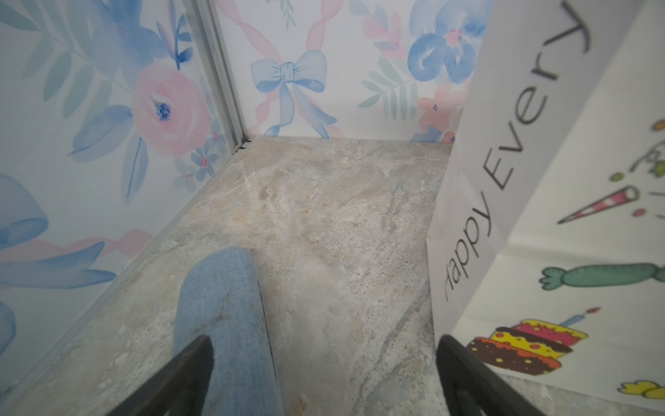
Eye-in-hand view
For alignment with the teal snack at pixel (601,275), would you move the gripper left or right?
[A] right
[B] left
[A] right
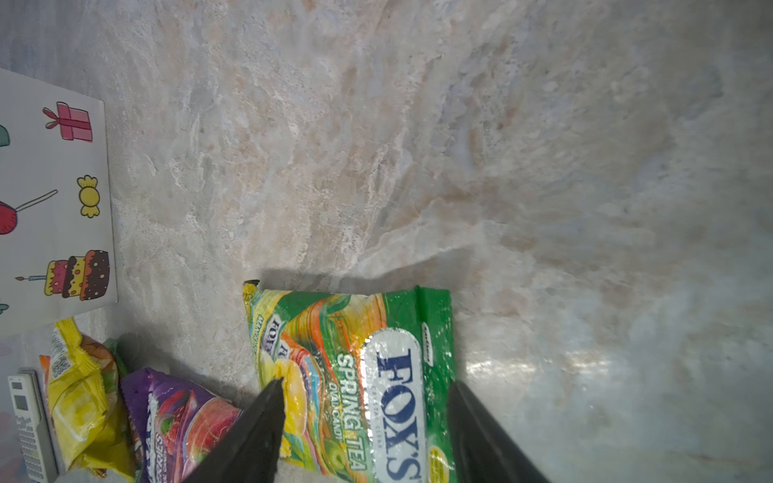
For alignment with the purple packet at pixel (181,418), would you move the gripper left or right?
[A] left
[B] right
[A] left
